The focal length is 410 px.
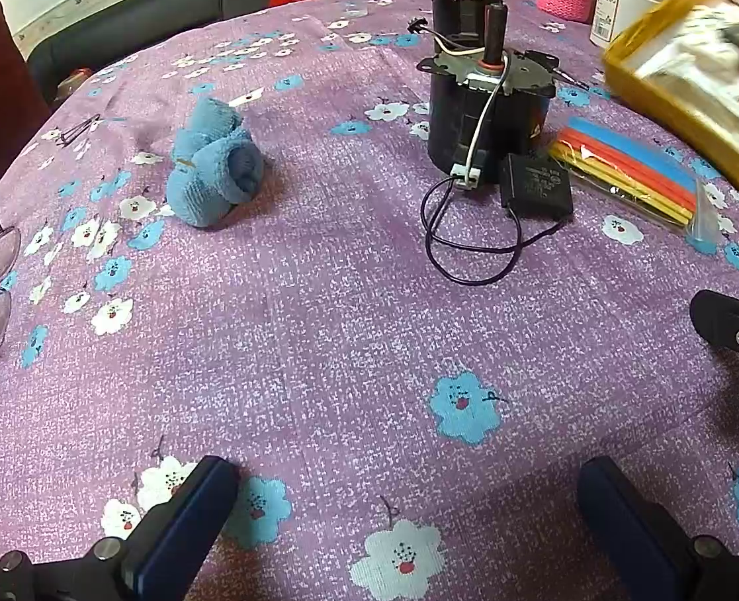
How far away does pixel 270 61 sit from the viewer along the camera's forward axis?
32.5cm

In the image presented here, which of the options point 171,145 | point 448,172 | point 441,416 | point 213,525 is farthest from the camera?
point 171,145

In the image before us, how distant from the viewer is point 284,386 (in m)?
0.128

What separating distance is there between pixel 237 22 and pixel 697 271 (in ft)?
2.017

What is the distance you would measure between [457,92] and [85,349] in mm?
193

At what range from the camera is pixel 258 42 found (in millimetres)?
384

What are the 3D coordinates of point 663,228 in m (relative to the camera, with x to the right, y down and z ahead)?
(0.142, -0.040, 0.160)

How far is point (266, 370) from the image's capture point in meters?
0.131

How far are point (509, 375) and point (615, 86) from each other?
10.42 inches

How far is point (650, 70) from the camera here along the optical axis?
0.206m

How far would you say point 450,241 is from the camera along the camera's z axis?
16.0 cm

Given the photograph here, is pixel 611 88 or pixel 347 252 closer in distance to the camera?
pixel 347 252

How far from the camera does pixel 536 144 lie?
0.579 feet

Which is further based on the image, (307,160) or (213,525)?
(307,160)

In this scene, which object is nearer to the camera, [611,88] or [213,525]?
[213,525]

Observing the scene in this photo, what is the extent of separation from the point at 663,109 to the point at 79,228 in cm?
38.9

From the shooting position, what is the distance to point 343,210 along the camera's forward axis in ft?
0.582

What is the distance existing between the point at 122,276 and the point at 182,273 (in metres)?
0.037

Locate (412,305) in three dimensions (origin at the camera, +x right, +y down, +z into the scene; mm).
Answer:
(15, 2, 143)

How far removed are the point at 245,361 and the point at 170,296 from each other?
5.1cm

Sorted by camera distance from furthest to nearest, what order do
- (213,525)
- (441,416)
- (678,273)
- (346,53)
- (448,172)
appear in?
(346,53) → (448,172) → (678,273) → (441,416) → (213,525)

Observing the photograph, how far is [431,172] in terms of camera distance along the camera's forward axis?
190 mm

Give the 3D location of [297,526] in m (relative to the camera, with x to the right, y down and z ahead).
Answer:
(-0.021, 0.062, 0.100)
